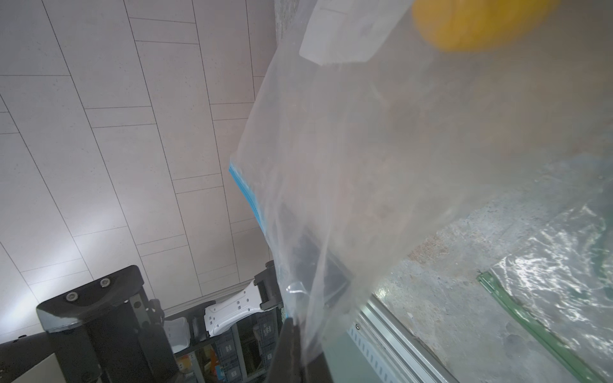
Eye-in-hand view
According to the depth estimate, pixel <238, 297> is 0.41 meters from the camera.
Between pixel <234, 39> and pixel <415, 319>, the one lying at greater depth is pixel <234, 39>.
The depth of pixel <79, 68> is 0.46 meters.
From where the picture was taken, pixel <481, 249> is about 0.20 meters away.
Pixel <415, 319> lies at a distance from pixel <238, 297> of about 0.30 meters.
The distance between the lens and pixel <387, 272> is 0.32 meters.
